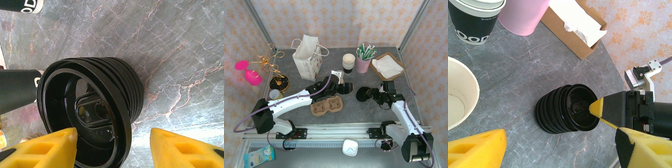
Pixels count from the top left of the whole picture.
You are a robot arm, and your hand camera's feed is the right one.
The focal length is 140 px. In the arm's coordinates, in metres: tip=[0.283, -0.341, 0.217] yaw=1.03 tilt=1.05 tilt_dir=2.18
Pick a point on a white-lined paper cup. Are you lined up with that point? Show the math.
White-lined paper cup: at (457, 94)
Spot straight below the gripper: (496, 146)
Error right in the picture: about -0.080 m
Error up in the picture: about 0.077 m
Picture right, in the arm's axes = (cos(yaw), sin(yaw)) = (cos(1.03), sin(1.03)) = (0.515, 0.857)
Picture up, in the arm's axes = (-sin(yaw), cos(yaw)) = (-0.857, 0.515)
Move = error right * picture right + error up * picture up = -0.080 * (0.515, 0.857) + 0.077 * (-0.857, 0.515) = (-0.107, -0.029) m
Target = tip + move = (0.283, -0.341) + (-0.107, -0.029) = (0.176, -0.370) m
Length of the move = sqrt((-0.107)^2 + (-0.029)^2) = 0.111 m
Lined up (within 0.02 m)? 0.111 >= 0.02, so no
